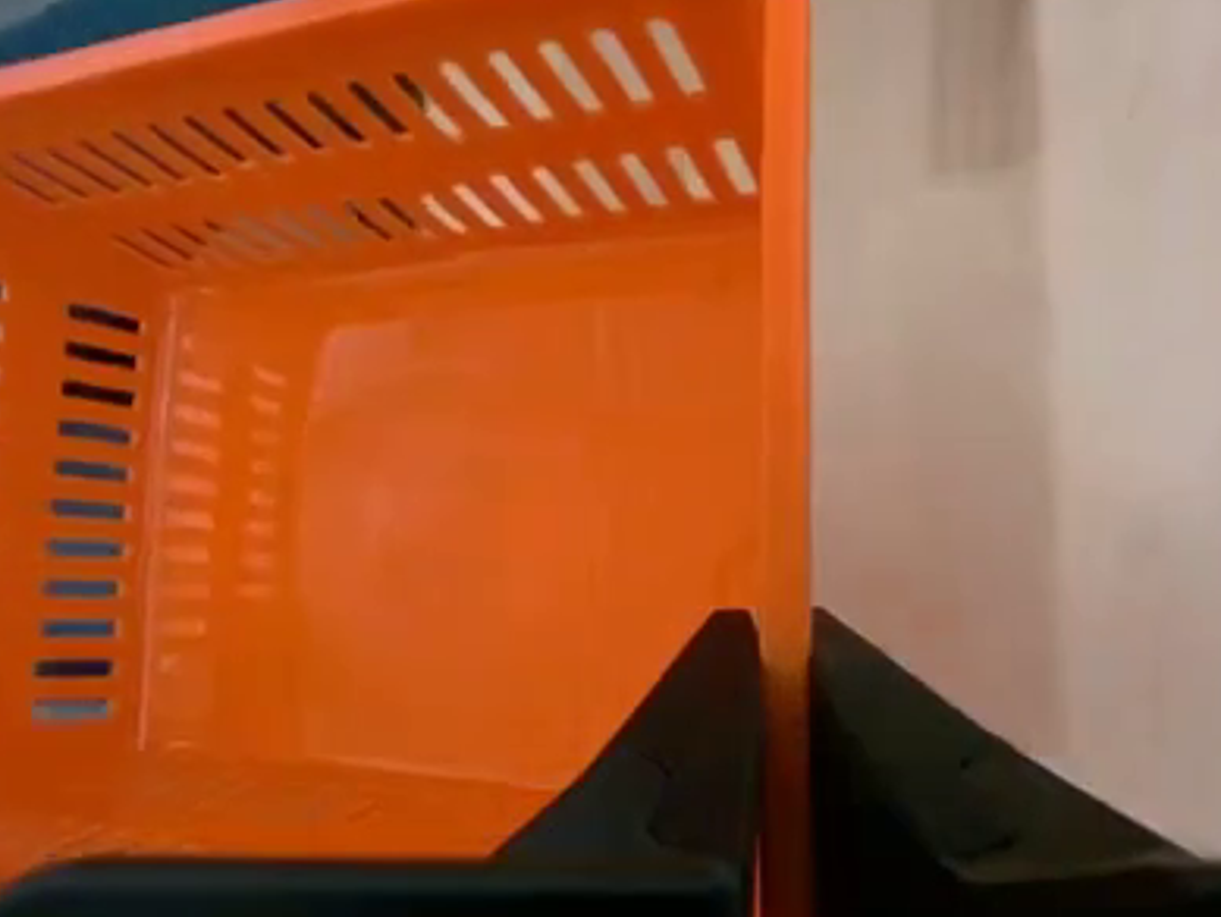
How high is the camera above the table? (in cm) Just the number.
25.2

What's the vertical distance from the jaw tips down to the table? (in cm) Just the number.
14.7

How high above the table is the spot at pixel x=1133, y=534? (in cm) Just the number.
0.0

